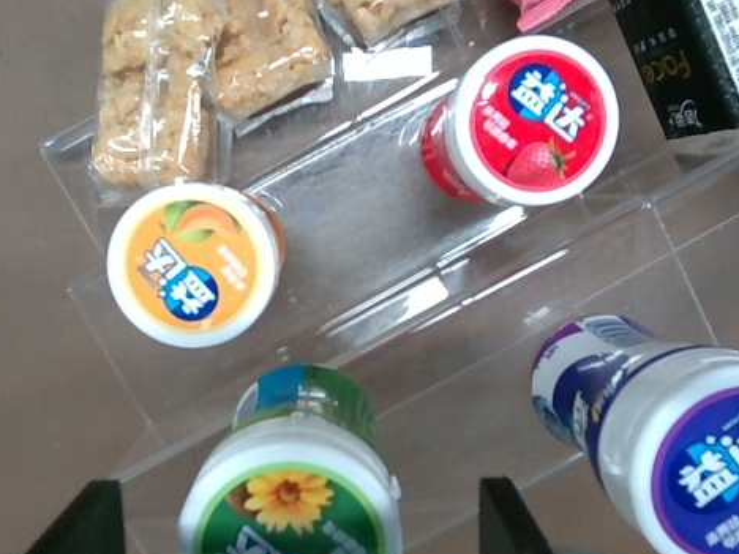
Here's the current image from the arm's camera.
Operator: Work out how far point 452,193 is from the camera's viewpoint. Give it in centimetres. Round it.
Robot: Approximately 27 centimetres.
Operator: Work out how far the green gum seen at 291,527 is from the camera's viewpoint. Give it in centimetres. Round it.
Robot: Approximately 14 centimetres.
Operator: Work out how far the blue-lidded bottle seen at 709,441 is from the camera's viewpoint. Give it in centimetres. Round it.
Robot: Approximately 15 centimetres.
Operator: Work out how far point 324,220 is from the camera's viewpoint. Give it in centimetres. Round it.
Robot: Approximately 36 centimetres.
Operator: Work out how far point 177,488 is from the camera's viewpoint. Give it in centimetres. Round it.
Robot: Approximately 23 centimetres.
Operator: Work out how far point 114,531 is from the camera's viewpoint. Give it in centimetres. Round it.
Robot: Approximately 13 centimetres.
